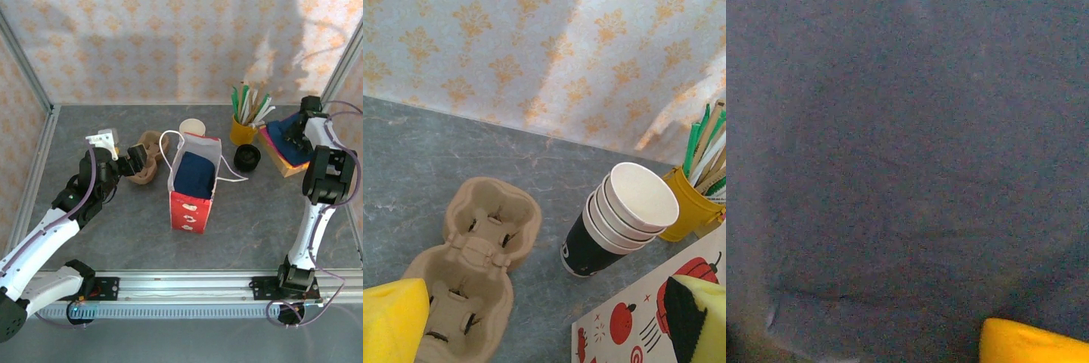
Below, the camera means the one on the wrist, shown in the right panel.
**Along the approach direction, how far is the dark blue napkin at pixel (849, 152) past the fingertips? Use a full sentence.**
Along the gripper's pointing direction, the dark blue napkin at pixel (849, 152) lies ahead of the fingertips by 0.008 m.

